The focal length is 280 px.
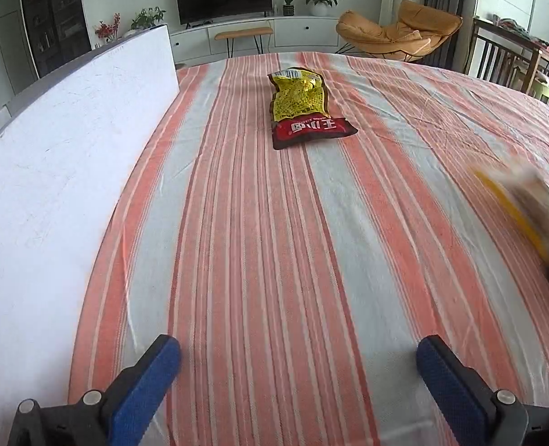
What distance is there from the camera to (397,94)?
0.292 meters

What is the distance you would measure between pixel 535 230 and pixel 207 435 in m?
0.226

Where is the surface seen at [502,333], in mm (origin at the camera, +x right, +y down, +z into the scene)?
(116, 53, 98)

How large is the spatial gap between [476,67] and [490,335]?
2.505m

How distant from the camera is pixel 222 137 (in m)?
0.230

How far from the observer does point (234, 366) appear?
104 mm

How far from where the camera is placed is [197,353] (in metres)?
0.109

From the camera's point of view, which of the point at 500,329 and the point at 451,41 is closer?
the point at 500,329

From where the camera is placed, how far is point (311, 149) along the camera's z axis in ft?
0.683

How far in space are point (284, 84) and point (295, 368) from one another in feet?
0.899

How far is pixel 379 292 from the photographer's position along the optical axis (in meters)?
0.123

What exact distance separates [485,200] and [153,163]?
0.264m

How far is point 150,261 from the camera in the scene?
14.6cm

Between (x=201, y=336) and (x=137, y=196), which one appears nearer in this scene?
(x=201, y=336)

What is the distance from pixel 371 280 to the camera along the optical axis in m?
0.128

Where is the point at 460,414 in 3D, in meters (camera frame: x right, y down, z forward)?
(0.057, 0.057, 0.056)

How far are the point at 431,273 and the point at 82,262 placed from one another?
7.90 inches

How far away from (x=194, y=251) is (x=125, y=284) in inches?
1.77

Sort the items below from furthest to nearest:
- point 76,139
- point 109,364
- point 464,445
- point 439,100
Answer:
point 439,100 > point 76,139 > point 109,364 > point 464,445

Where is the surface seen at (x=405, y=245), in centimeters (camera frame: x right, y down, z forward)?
(7.2, 1.1, 14.1)

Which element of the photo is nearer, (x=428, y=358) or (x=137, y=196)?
(x=428, y=358)

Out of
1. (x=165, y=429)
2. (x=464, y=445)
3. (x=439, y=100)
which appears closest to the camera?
(x=464, y=445)

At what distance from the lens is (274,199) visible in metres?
0.171
